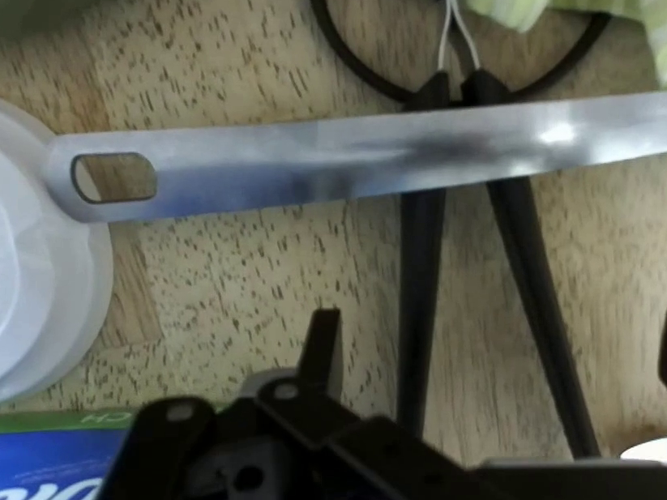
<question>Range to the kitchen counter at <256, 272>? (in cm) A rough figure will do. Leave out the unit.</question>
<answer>18</answer>
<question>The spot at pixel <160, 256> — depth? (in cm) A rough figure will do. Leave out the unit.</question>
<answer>19</answer>
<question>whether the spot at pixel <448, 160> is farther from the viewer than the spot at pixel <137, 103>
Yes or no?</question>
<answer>no</answer>
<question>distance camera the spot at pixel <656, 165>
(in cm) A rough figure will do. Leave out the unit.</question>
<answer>17</answer>
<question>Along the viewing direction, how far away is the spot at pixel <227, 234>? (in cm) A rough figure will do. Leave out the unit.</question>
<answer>18</answer>
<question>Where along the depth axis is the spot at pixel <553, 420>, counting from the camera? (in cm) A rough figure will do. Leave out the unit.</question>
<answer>18</answer>
